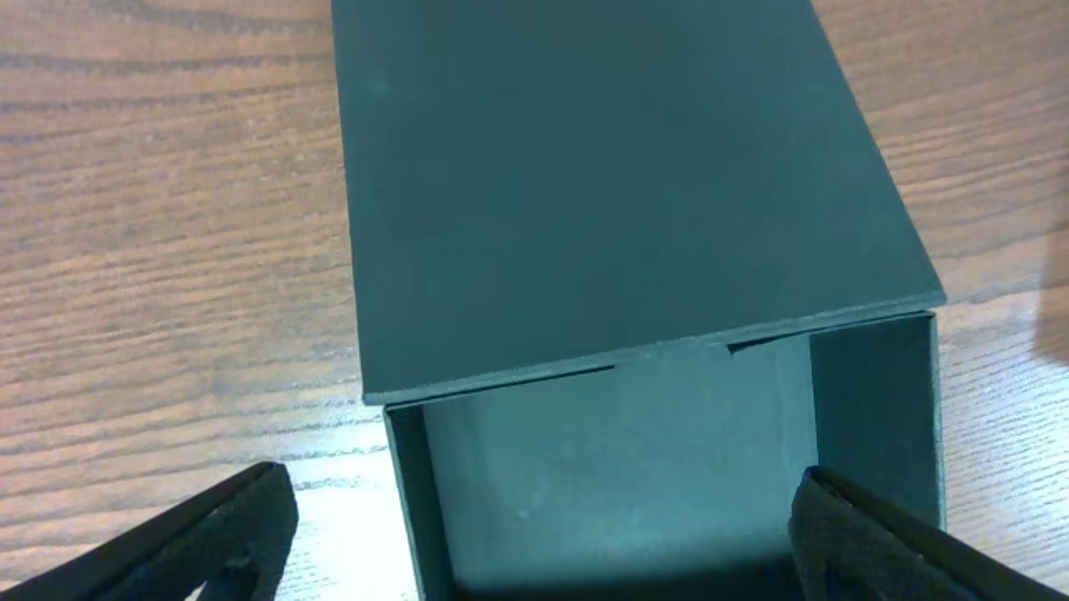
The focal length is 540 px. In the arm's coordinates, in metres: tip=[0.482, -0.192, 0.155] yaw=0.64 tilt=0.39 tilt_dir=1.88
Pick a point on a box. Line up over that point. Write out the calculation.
Box: pixel (647, 282)
Spot straight below the gripper: (502, 387)
Error right in the image ≈ 0.049 m
Error up in the image ≈ 0.033 m
Image right, in the arm's axes = (cos(yaw), sin(yaw)) = (cos(0.64), sin(0.64)) = (0.802, 0.597)
Image up, in the arm's axes = (-sin(yaw), cos(yaw)) = (-0.597, 0.802)
Move = error right · image right + error up · image up = 0.049 · (0.802, 0.597) + 0.033 · (-0.597, 0.802) = (0.020, 0.056) m
Target = tip + move = (0.482, -0.192) + (0.020, 0.056) = (0.502, -0.136) m
Distance to move = √(0.020² + 0.056²) = 0.059 m
Already lined up (within 0.02 m)? 0.059 ≥ 0.02, so no
